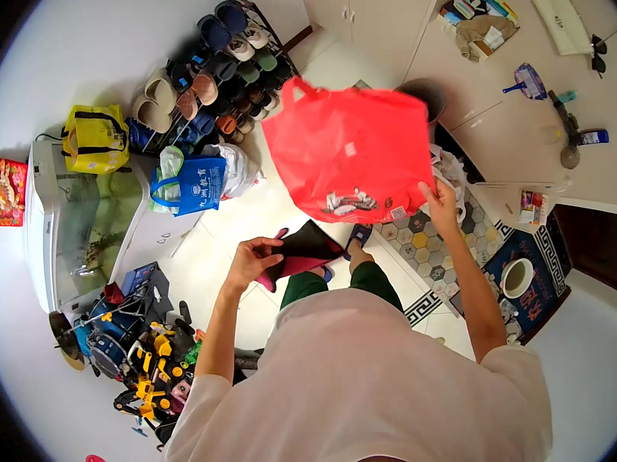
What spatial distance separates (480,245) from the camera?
1.25m

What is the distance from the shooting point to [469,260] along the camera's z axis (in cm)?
36.0

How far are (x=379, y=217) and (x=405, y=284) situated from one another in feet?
3.73

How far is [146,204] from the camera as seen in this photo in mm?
905

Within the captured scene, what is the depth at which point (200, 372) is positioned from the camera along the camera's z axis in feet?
1.12

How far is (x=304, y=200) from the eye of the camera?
48.8 centimetres

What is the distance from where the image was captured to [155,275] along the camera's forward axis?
183.1cm

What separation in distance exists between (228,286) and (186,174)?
808 mm

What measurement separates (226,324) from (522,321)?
2.01 metres

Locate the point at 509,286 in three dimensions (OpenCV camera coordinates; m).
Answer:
(1.307, 0.380, 1.104)

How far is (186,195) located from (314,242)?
733 mm

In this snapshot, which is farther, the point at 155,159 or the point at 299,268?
the point at 155,159

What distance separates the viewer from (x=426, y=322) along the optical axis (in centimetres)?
136.8

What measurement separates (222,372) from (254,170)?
4.046 feet

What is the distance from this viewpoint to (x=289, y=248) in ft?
1.87

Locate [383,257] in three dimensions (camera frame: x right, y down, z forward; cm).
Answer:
(45.5, 16.2, 138.6)

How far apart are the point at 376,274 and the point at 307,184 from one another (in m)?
0.42

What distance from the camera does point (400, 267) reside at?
1.39m

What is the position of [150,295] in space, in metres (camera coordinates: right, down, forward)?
(-1.510, 0.615, 1.831)
